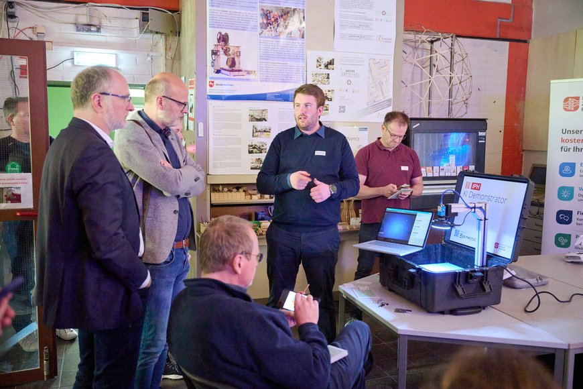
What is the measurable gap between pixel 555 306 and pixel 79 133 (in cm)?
220

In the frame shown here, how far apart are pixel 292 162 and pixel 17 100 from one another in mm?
1664

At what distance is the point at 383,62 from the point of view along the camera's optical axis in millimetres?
4477

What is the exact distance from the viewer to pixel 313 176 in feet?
10.0

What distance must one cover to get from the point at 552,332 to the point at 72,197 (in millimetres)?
1950

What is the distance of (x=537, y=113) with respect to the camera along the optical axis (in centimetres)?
609

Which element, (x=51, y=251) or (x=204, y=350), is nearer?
(x=204, y=350)

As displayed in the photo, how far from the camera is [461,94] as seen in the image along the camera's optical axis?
596 centimetres

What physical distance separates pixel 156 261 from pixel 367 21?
3.02 m

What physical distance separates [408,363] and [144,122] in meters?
2.34

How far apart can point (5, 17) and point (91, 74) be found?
3.10m

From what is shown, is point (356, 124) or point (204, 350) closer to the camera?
point (204, 350)

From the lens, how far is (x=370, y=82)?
444 cm

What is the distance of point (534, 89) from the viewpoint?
242 inches

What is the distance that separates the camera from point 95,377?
205 cm

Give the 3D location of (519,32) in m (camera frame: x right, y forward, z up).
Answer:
(2.80, 6.21, 1.98)

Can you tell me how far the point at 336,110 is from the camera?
4.36 metres

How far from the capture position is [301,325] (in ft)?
5.65

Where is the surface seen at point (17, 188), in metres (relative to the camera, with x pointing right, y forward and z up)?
(-1.64, 3.04, 0.04)

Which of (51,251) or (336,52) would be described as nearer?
(51,251)

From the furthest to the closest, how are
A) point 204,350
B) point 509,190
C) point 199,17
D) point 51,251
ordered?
point 199,17 → point 509,190 → point 51,251 → point 204,350

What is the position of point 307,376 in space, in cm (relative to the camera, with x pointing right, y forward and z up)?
(5, 149, -54)

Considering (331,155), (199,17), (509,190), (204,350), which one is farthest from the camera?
(199,17)
